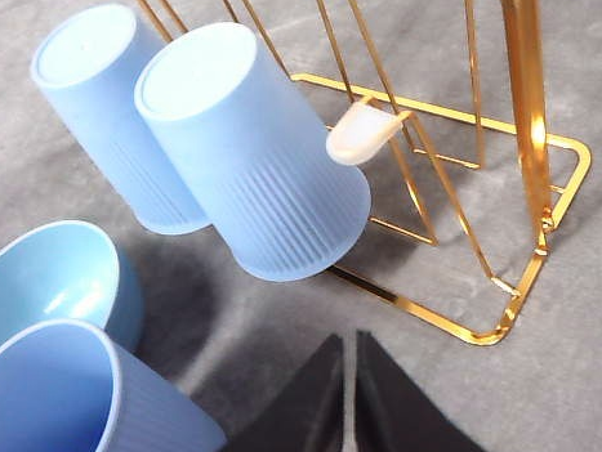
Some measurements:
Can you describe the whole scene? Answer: A gold wire rack stands on a mottled grey surface, with two light blue ribbed cups upside down on it and a whitish cap on the tip of one of its prongs. At the lower left are a blue cup with its opening showing and a pale turquoise bowl. The dark fingers of a gripper reach in from the bottom edge.
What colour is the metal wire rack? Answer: Gold
How far is the spot seen at x=531, y=164 from where the picture was taken? Answer: Roughly 23.3 centimeters
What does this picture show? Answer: It shows light blue ribbed cups hanging upside down on a gold wire rack, with another blue cup and a light blue bowl nearby on a grey surface.
